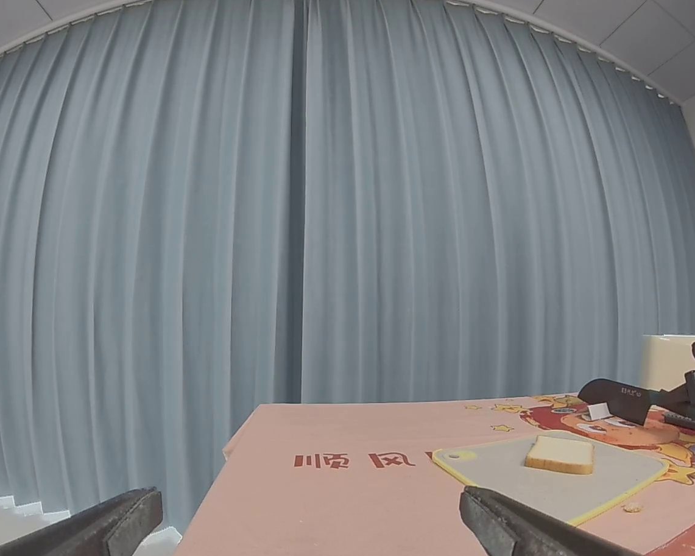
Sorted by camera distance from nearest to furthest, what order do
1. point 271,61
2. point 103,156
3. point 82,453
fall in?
point 82,453, point 103,156, point 271,61

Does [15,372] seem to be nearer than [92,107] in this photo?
Yes

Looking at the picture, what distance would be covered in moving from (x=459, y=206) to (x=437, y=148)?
28.3 centimetres

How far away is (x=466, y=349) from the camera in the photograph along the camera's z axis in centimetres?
123.5

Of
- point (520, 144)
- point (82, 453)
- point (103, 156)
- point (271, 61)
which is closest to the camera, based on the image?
point (82, 453)

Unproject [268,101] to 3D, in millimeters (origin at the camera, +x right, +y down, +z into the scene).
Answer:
(-314, -779, 1296)

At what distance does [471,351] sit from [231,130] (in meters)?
1.33

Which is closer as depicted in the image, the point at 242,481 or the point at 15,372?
the point at 242,481

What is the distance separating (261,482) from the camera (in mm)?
271

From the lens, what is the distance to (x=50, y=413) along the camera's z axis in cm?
91.8

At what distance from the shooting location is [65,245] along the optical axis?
1.06m

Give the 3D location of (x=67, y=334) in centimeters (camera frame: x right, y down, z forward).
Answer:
(-115.9, 19.0, 99.9)

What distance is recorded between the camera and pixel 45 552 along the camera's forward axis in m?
0.03

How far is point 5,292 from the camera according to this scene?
3.184ft

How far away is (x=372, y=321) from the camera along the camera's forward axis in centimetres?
121.7

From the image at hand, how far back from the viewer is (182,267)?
1.11 metres

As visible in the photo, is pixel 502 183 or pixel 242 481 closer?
pixel 242 481

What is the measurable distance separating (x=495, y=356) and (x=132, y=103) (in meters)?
1.98

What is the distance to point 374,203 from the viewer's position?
51.87 inches

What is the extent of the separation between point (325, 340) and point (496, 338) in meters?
0.71

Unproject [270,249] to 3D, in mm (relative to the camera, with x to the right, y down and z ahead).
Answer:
(-279, -108, 1160)

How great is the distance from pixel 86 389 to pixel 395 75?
1.96m

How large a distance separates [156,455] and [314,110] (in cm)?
158.0
